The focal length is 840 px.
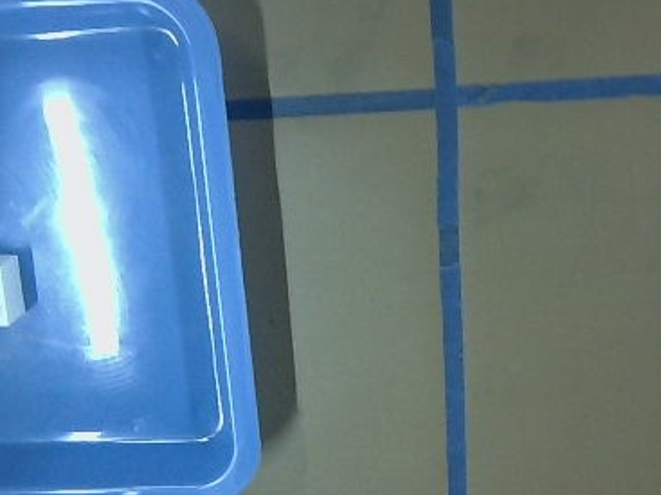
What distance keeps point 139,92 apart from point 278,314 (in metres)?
0.129

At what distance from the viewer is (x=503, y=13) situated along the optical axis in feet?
1.232

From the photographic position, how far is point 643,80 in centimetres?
37.7

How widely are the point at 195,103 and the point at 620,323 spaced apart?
23.2 cm

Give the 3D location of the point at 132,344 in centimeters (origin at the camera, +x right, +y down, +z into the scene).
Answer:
(-10.3, 5.1, 44.4)

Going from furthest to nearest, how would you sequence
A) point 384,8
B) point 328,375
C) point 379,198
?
point 328,375
point 379,198
point 384,8

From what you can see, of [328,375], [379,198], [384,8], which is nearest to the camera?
[384,8]

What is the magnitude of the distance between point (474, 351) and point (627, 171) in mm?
117

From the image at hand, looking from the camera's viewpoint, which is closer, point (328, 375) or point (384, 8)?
point (384, 8)

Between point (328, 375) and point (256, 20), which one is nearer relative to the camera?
point (256, 20)

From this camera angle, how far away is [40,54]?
404mm

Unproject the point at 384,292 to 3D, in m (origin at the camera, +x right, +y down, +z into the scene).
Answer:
(0.027, 0.023, 0.422)

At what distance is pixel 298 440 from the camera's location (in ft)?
1.481

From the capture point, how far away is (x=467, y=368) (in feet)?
1.407

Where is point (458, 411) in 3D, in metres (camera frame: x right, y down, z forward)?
(0.067, 0.086, 0.437)

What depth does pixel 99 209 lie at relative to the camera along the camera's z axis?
16.70 inches

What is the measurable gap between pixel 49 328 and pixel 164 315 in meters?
0.063

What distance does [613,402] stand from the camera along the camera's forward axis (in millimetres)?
426

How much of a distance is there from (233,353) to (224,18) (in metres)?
0.158

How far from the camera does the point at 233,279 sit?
395mm

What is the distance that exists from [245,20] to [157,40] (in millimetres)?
43

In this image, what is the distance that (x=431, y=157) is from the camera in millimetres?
399

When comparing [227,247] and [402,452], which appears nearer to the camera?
[227,247]
